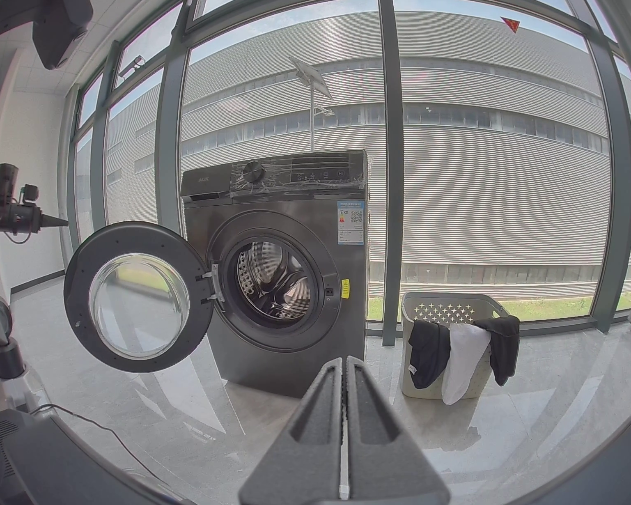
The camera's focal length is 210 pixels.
### what is distance between the basket at (444,315) and the surface at (349,121)
Reply in plain English.
Estimated: 101.7 cm.

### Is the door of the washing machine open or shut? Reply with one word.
Open

### Compare the depth of the basket at (444,315) and the surface at (324,78). Which is farther? Reply in plain English.
Looks like the surface at (324,78).

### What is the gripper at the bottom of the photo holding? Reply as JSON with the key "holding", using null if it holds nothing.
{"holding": null}

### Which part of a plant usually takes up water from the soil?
The roots

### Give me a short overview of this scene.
A dark front-loading washing machine stands on a shiny tiled floor in front of tall windows, with a laundry basket beside it. Parts of robotic equipment show at the left edge, and a large building with ribbed walls can be seen outside.

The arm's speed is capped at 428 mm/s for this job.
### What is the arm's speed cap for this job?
The arm's speed is capped at 428 mm/s.

